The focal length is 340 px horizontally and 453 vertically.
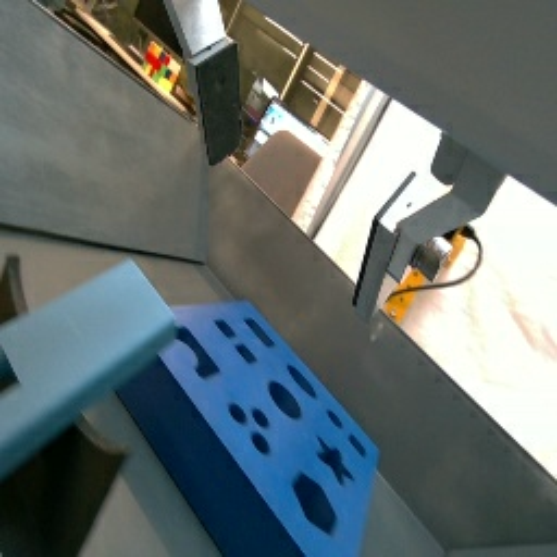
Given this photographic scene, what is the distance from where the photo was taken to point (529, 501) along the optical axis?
17.55 inches

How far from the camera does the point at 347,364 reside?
543 millimetres

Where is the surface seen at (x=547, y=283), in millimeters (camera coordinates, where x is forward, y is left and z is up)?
(527, -431, -7)

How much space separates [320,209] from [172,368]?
43.6 centimetres

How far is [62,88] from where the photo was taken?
1.341 ft

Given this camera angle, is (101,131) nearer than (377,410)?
Yes

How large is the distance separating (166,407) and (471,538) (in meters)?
0.446

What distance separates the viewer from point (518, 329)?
53.3 cm

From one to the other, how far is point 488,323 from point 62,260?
24.23 inches

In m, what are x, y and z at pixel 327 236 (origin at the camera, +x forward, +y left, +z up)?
(0.652, -0.106, 0.061)

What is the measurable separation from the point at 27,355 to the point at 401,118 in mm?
636

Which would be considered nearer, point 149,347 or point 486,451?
point 149,347

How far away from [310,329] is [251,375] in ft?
0.783

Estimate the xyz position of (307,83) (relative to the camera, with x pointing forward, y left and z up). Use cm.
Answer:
(438.1, -46.3, 189.1)

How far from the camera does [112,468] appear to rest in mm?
160

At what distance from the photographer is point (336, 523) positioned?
0.267 metres

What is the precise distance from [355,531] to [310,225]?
434 millimetres

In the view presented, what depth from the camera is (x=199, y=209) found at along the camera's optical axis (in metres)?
0.639

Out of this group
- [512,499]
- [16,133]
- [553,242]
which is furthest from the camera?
[553,242]

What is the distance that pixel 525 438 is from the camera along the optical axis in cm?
50.1

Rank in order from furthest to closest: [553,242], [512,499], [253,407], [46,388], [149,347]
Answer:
[553,242]
[512,499]
[253,407]
[149,347]
[46,388]

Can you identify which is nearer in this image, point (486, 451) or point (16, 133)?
point (16, 133)

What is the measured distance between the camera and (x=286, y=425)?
1.051 ft
